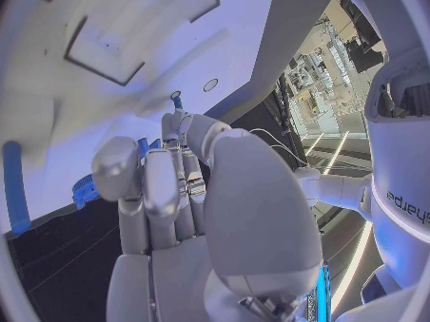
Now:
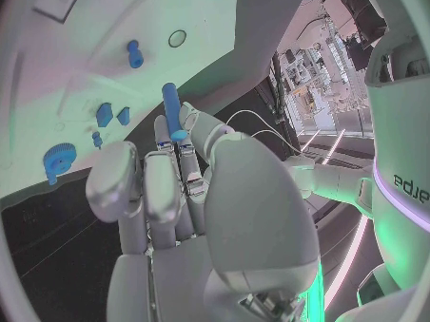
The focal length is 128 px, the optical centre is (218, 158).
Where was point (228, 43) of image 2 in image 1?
[247, 77]
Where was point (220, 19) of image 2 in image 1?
[244, 63]
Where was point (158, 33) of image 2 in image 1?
[197, 83]
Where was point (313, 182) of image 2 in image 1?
[319, 192]
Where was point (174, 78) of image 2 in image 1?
[200, 111]
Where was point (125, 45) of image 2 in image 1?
[169, 95]
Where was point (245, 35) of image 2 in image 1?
[261, 69]
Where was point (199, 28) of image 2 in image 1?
[227, 73]
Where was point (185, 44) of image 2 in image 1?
[216, 87]
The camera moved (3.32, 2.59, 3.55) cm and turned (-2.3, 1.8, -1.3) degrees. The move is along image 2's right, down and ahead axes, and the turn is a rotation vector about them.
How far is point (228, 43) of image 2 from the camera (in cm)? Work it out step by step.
Same point in image 1: (247, 77)
Lens distortion: too large to triangulate
Depth by eye ≈ 18.4 cm
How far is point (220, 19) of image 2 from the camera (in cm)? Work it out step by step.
Same point in image 1: (244, 63)
Lens distortion: too large to triangulate
Depth by eye ≈ 12.7 cm
